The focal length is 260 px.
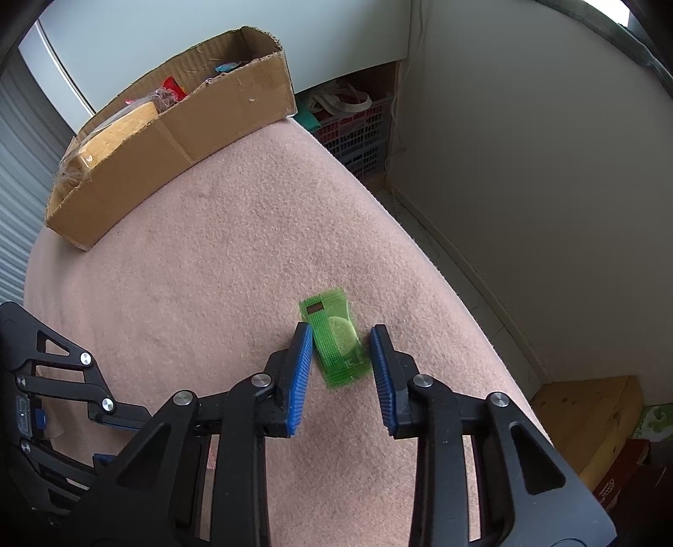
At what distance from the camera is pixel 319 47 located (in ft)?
1.151

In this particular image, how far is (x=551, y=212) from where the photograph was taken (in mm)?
390

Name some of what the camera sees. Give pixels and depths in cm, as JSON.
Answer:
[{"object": "green sachet", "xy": [337, 341], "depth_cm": 12.2}]

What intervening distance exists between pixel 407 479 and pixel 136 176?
27.1 cm

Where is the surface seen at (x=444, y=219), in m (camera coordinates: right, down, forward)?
(0.339, -0.148, 0.767)

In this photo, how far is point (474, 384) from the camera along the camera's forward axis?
0.111 metres

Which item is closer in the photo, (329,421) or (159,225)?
(329,421)

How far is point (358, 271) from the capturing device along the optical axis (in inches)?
5.45

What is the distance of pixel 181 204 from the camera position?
6.57 inches

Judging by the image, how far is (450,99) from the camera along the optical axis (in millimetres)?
454

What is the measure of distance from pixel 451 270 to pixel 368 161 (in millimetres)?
467

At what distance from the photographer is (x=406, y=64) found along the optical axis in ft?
1.561

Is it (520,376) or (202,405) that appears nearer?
(202,405)

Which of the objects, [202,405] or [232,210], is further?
[232,210]

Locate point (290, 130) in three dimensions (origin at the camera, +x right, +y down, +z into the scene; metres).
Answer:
(-0.039, -0.110, 0.188)

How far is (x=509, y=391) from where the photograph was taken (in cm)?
10.7

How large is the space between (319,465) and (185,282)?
132mm

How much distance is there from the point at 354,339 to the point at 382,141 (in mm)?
760
